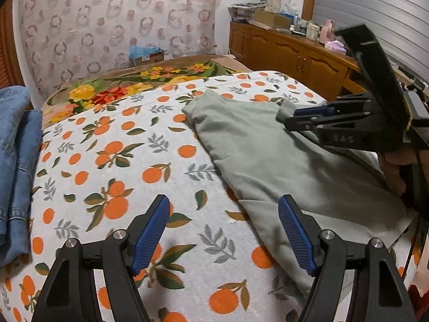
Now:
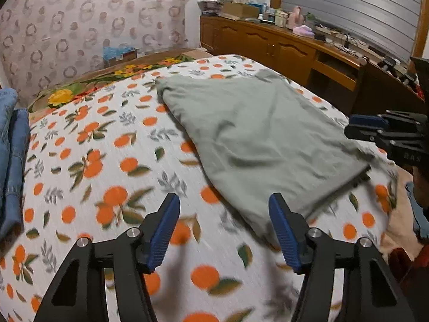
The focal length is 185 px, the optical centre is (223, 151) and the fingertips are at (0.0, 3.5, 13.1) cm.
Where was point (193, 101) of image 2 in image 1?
[236, 128]
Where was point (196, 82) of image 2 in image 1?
[240, 104]
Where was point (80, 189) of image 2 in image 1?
[99, 230]
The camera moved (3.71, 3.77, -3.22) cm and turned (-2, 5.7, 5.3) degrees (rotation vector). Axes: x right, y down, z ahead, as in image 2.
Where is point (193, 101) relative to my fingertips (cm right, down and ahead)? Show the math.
In image 1: (236, 128)
Lens distortion: too large to triangulate
Depth: about 24.7 cm
Right of the camera: about -4.3 cm
Down from the camera: about -6.9 cm
Offset = (right, down, depth) - fingertips = (-4.3, -6.9, 24.7) - (0.0, 3.5, 13.1) = (-4.3, -10.4, 11.6) cm
If I closed now, would that point be between the fingertips? no
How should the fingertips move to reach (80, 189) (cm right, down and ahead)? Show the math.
In image 1: (99, 230)
Lens distortion: too large to triangulate
Depth: about 15.3 cm
Right of the camera: about -15.6 cm
Down from the camera: about 4.1 cm
Offset = (right, down, depth) - fingertips = (-15.6, 4.1, 15.3) - (0.0, 3.5, 13.1) = (-15.6, 0.6, 2.2) cm
If I closed now, would that point be between the fingertips? no
